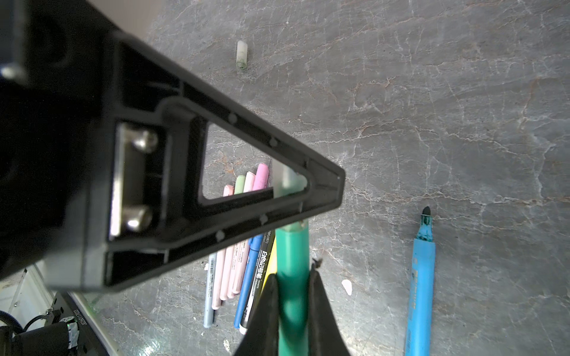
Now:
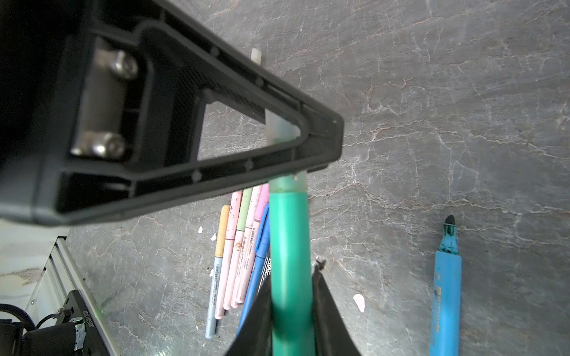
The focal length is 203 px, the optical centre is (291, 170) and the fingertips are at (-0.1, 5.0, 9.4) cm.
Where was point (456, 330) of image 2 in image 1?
[429, 306]
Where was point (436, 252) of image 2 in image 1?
[414, 240]
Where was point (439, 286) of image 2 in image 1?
[416, 269]
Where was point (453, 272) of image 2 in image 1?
[428, 256]
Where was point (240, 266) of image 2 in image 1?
[235, 259]
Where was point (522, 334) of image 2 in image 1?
[483, 305]
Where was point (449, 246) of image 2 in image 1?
[425, 234]
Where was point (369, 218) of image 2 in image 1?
[356, 210]
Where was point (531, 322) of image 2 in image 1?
[489, 295]
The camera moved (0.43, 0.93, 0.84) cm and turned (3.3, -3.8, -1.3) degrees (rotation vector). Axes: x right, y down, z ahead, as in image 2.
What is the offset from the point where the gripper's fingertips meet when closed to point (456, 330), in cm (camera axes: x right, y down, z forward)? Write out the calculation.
Match in image 1: (429, 306)
Lens distortion: small
Corrected for the turn = (429, 306) rotated by (-3.3, 3.8, 1.3) degrees = (453, 335)
Shift in y = 335 − 330 = 5 px, too small to triangulate
Depth by eye ≈ 13.1 cm
Right of the camera ≈ 10.6 cm
Down from the camera ≈ 9.8 cm
Offset = (right, down, depth) − fingertips = (10.6, 9.8, 13.1) − (-0.1, 5.0, 9.4) = (10.7, 4.8, 3.7) cm
Between the fingers? no
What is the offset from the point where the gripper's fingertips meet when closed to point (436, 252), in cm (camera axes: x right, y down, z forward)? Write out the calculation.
Match in image 1: (414, 240)
Lens distortion: small
Corrected for the turn = (414, 240) rotated by (-3.3, 3.8, 1.3) degrees = (434, 260)
Shift in y = 260 − 252 = 8 px, too small to triangulate
Depth by eye ≈ 14.9 cm
Right of the camera ≈ 10.6 cm
Down from the camera ≈ 5.7 cm
Offset = (right, down, depth) − fingertips = (10.6, 5.7, 14.9) − (-0.1, 5.0, 9.4) = (10.7, 0.7, 5.5) cm
Between the fingers? no
